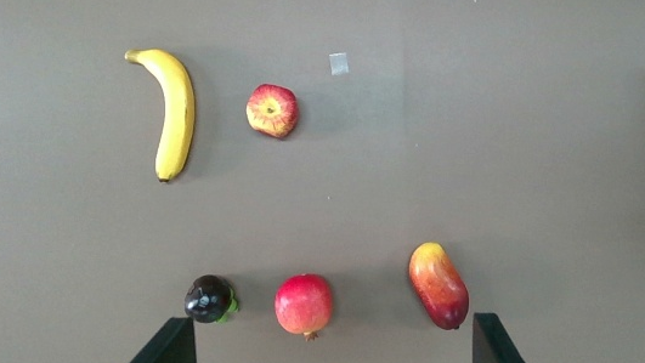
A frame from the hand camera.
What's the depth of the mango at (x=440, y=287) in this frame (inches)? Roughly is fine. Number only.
25

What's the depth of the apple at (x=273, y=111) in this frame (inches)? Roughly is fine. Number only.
24

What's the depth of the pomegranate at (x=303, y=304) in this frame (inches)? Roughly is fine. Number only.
24

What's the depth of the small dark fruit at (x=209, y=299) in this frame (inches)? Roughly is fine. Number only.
25

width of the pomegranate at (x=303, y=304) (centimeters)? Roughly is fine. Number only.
8

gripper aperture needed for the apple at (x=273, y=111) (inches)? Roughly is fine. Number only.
3

